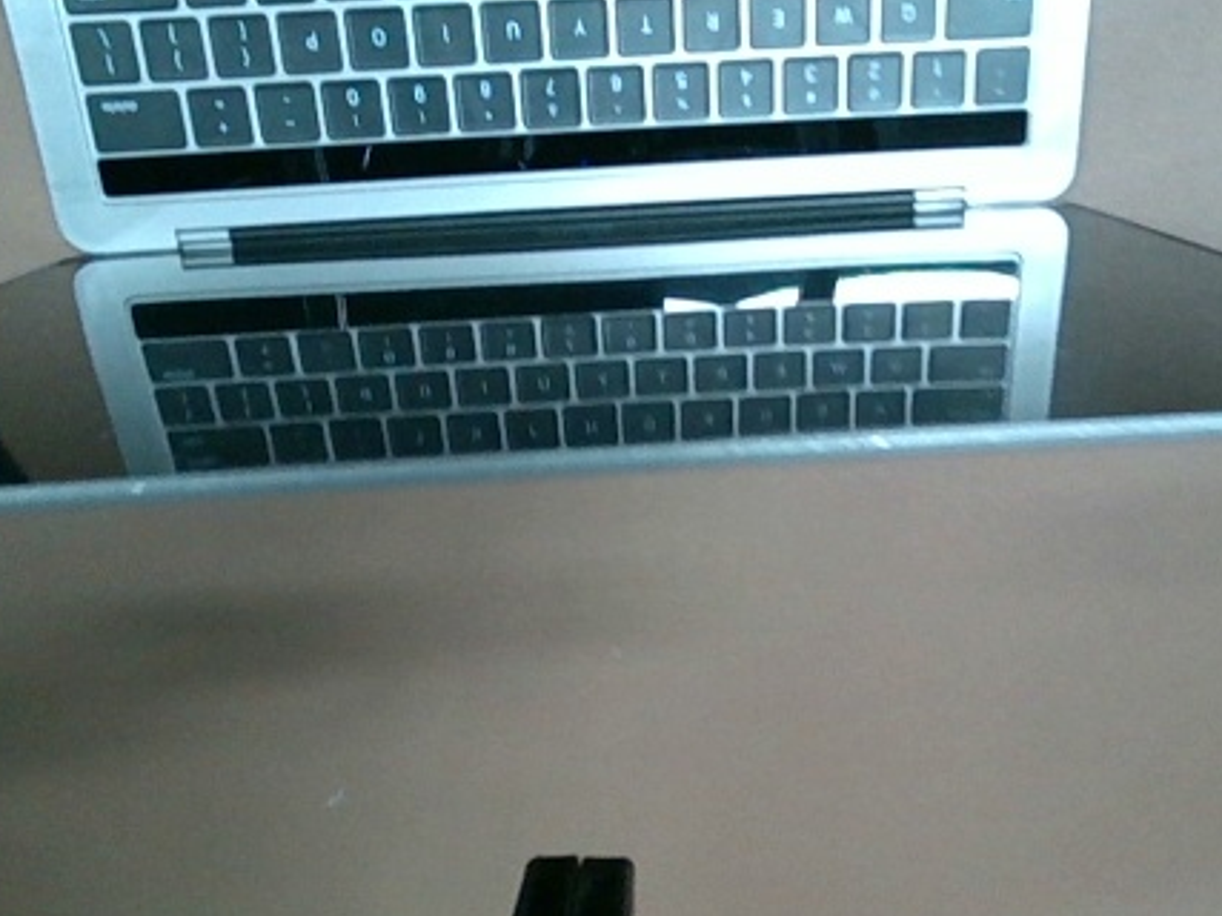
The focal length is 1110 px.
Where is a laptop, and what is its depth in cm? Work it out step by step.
Pixel: (476, 133)
Edge pixels: (38, 140), (1077, 140)
Size in the image = 1077 - 38 = 1039 px
Physical size ≈ 30.2 cm
Distance from the camera = focal length × physical size / size in the image = 1110 × 30.2 / 1039 = 32.3 cm
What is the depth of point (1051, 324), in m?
0.231
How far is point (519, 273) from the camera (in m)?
0.307
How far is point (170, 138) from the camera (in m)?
0.315
